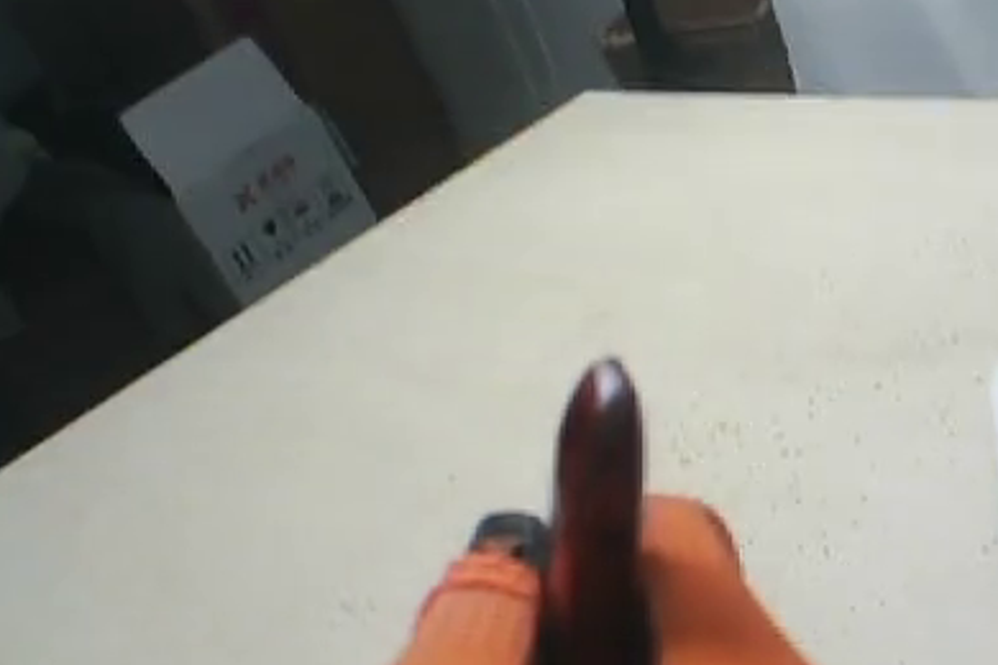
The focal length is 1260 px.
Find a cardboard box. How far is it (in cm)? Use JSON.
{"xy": [249, 159], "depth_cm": 146.0}
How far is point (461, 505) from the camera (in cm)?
48.0
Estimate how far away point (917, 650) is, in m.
0.34
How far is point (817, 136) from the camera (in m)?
0.67
